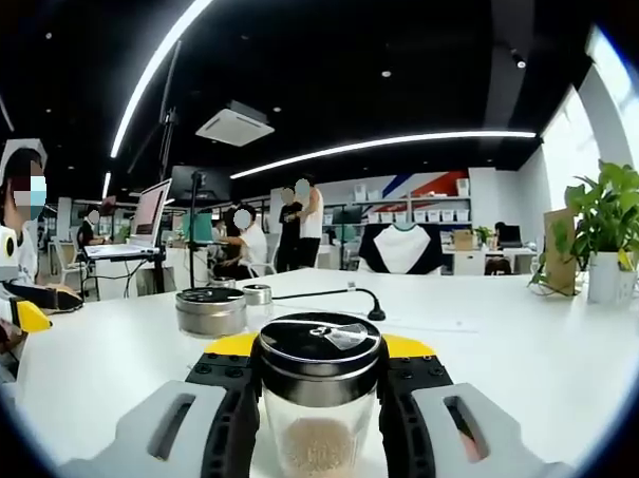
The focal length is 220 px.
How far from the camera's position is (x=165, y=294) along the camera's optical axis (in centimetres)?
50.4

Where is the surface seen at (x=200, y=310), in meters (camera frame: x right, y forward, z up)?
(-0.076, 0.123, -0.046)

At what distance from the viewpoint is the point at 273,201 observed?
5.641 meters

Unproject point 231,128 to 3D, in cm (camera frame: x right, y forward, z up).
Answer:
(-124.6, 273.1, 157.3)

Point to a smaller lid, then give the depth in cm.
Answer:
[257,293], 30.5 cm

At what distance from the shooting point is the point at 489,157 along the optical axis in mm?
3558

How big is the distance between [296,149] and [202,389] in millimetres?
4542

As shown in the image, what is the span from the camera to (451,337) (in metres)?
0.295

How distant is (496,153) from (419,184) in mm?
2000

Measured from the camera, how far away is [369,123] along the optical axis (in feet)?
10.431

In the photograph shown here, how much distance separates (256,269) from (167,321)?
6.175 ft

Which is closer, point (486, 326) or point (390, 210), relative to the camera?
point (486, 326)

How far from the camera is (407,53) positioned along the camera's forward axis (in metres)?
1.548

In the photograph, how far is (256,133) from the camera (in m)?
2.997

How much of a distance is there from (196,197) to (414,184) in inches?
176.12

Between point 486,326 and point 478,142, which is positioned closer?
point 486,326

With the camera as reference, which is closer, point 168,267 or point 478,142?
point 168,267

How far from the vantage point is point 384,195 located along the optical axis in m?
5.057
